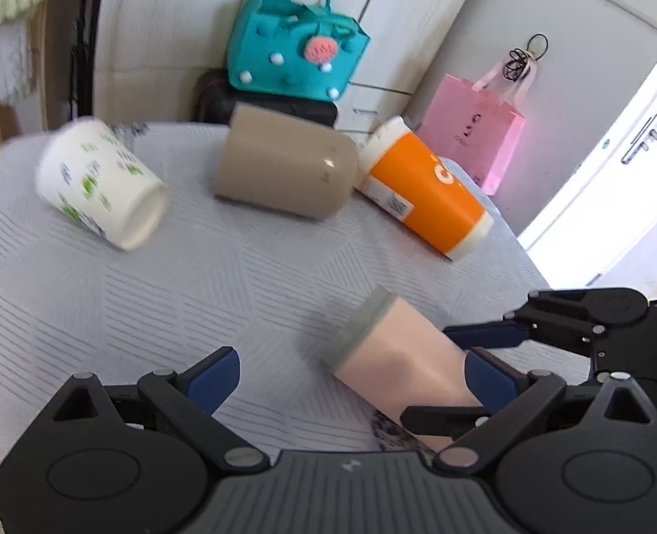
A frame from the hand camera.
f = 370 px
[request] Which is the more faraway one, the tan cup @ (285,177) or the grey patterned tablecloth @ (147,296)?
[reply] tan cup
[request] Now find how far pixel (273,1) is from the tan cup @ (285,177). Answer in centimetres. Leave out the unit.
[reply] 69.2
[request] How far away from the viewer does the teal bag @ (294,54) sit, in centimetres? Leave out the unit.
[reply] 70.6
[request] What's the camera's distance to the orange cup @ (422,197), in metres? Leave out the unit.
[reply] 0.318
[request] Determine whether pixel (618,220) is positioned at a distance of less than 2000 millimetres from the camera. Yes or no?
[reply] Yes
